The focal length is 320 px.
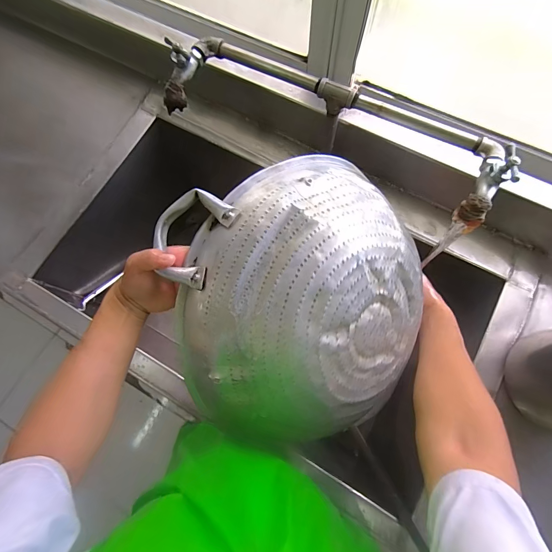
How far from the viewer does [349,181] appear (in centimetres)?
43.0

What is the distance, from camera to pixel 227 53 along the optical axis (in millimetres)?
539

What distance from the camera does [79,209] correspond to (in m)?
0.704

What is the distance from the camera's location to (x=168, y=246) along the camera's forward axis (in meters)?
0.414

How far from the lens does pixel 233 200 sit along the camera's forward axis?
42.1 centimetres

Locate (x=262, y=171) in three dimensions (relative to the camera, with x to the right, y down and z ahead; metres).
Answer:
(-0.019, -0.142, 0.437)

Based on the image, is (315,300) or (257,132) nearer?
(315,300)

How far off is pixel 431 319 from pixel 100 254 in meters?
0.746

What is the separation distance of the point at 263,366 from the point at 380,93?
1.970 ft

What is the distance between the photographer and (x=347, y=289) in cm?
37.8

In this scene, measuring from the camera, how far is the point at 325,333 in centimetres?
37.3

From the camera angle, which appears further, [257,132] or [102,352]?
[257,132]

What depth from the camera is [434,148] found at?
1.887 feet

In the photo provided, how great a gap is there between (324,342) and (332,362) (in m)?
0.032

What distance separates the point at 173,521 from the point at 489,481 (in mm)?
282

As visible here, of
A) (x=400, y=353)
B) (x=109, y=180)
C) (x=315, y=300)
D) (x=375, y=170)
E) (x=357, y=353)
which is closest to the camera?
(x=315, y=300)

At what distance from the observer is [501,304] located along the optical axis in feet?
1.964

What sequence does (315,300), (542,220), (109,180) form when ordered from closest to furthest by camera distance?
1. (315,300)
2. (542,220)
3. (109,180)

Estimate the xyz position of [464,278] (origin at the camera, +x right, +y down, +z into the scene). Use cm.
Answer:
(41.7, 0.5, 70.9)

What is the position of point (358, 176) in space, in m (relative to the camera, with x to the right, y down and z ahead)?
(0.120, -0.145, 0.467)

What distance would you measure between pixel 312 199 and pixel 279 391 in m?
0.236

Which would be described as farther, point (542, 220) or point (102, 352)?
point (542, 220)

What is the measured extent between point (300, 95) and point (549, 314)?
0.621m
